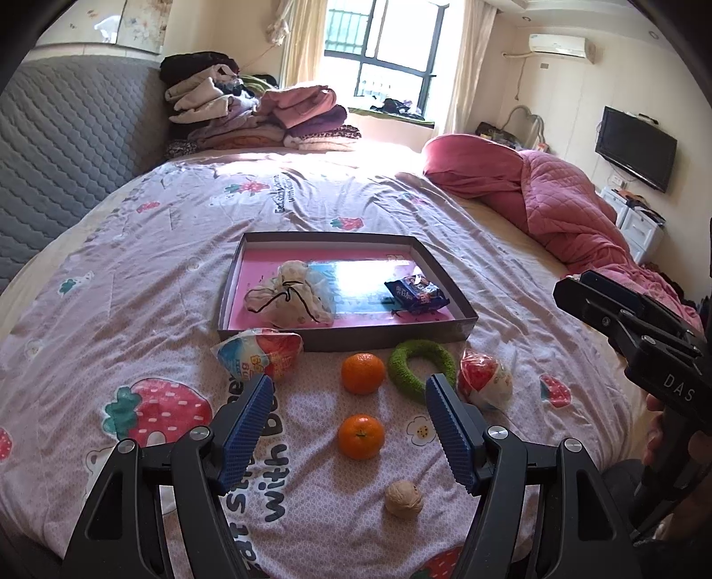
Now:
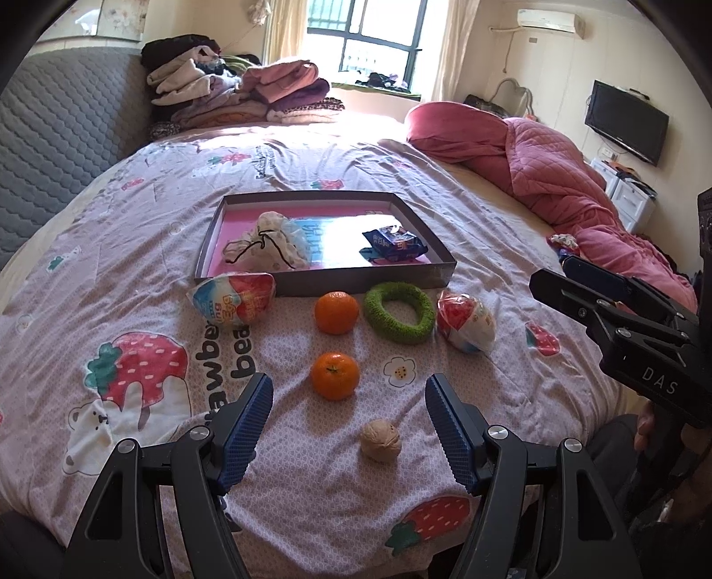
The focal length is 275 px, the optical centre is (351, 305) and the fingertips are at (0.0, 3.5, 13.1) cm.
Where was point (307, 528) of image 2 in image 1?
[333, 576]
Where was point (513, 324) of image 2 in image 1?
[529, 378]
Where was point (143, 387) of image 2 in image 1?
[165, 438]
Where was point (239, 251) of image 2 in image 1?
[263, 301]
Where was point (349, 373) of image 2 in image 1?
[376, 437]
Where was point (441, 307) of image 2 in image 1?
[463, 368]
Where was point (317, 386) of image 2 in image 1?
[343, 446]
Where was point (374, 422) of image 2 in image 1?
[399, 484]
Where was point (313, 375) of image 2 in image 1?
[339, 436]
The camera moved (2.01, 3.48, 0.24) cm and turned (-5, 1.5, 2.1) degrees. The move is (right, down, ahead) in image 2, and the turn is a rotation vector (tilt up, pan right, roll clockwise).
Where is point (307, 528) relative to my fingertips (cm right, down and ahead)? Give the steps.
Same point in image 1: (333, 576)
Lens distortion: too large to triangulate
Depth ≈ 14.0 cm
Right of the camera ≈ -3.0 cm
Down from the camera ≈ 15.2 cm
From the fingertips = (right, down, depth) − fingertips = (-3.0, 15.2, 14.0) − (0.0, 3.5, 13.1) = (-3.0, 11.7, 0.9) cm
Is that point where the fingertips would close? no
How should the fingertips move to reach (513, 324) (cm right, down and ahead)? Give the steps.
Same point in image 1: (529, 378)
Lens distortion: too large to triangulate
Depth ≈ 29.9 cm
Right of the camera ≈ 20.1 cm
Down from the camera ≈ 2.4 cm
From the fingertips = (right, down, depth) − fingertips = (20.1, 2.4, 29.9) − (0.0, 3.5, 13.1) = (20.1, -1.1, 16.8) cm
Is that point where the fingertips would close? no
